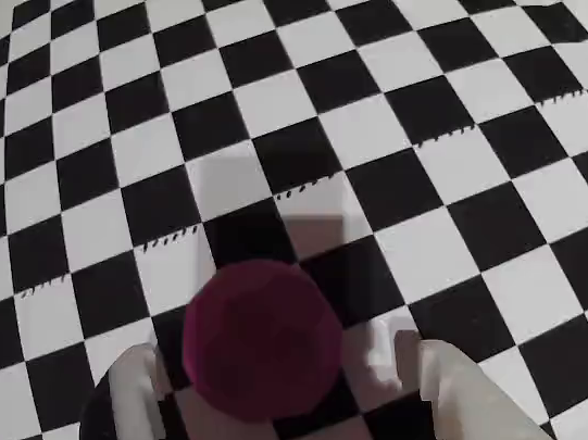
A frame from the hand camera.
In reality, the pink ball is 31 millimeters wide.
